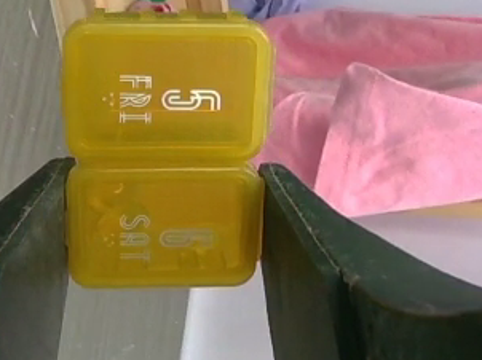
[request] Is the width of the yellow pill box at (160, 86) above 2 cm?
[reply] Yes
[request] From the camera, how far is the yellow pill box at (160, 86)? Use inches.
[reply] I'd estimate 4.7 in.
